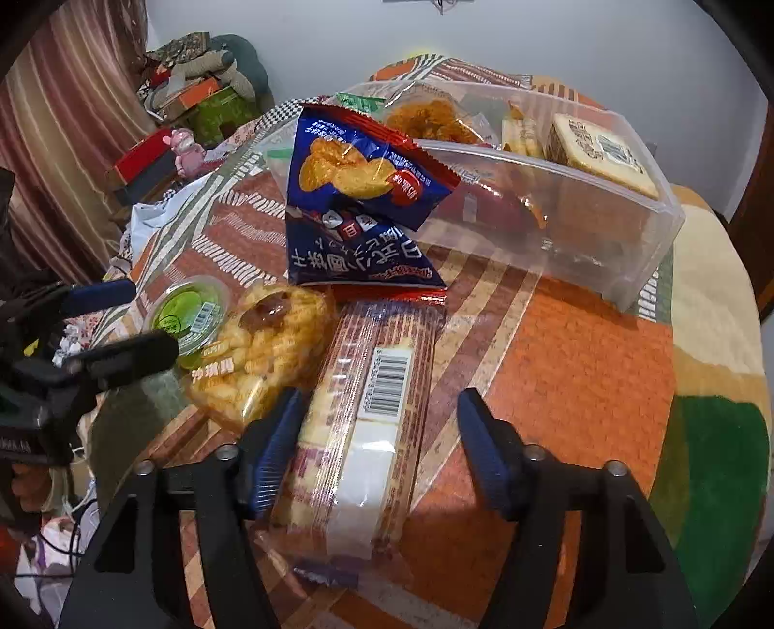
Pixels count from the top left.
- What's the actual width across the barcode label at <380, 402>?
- 0.015 m
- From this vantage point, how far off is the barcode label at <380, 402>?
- 0.104 m
